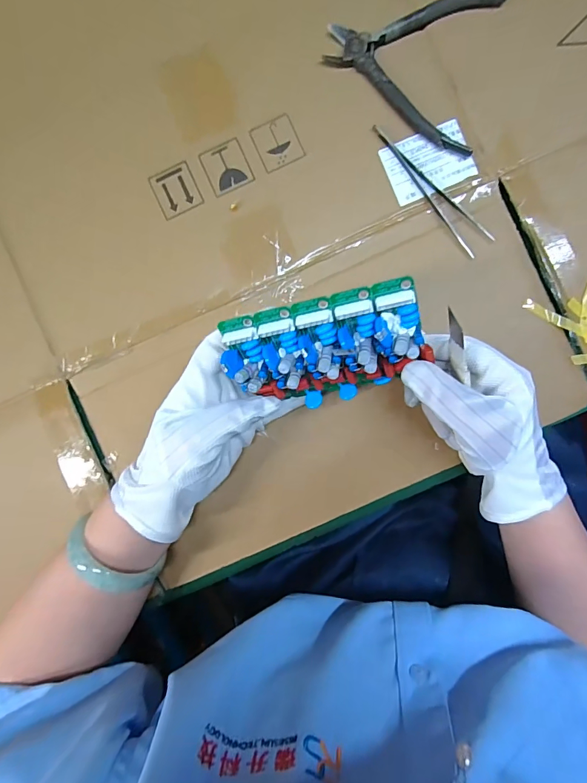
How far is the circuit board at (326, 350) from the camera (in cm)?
26.3
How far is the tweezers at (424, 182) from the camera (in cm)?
32.6
